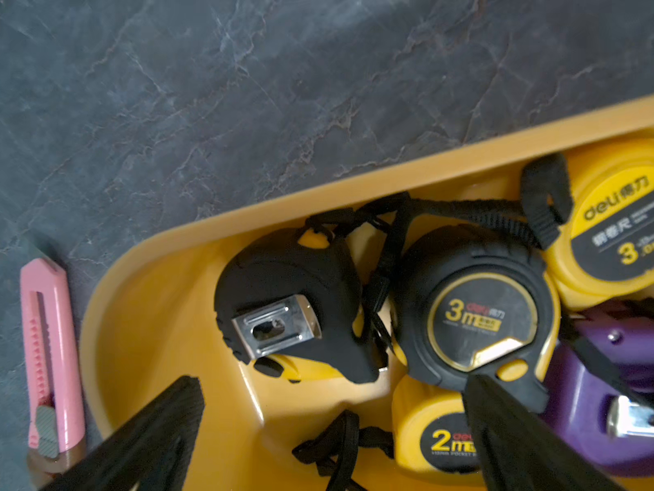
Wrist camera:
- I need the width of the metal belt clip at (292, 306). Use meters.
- approx. 0.018 meters
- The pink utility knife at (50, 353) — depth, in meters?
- approx. 0.151 meters
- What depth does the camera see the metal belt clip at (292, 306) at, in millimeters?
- approx. 103 millimeters
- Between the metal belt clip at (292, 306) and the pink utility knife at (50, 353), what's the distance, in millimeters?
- approx. 152 millimeters
